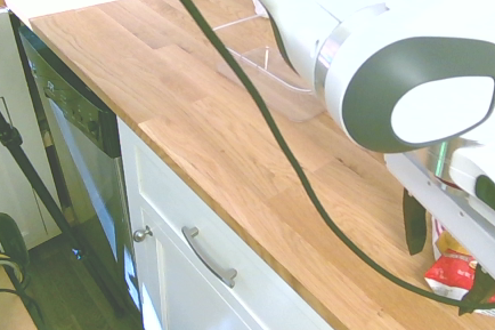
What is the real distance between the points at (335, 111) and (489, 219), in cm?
17.4
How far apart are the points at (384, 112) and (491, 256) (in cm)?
19.3
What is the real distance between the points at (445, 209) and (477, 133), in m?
0.113
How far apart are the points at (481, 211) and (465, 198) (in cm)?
1.9
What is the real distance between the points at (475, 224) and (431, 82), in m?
0.181
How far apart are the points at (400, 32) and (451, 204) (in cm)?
20.5
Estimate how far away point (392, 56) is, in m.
0.261
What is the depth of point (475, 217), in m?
0.377
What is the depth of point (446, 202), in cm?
40.9
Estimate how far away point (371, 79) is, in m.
0.266
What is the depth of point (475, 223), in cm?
37.8
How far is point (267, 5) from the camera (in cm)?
34.8
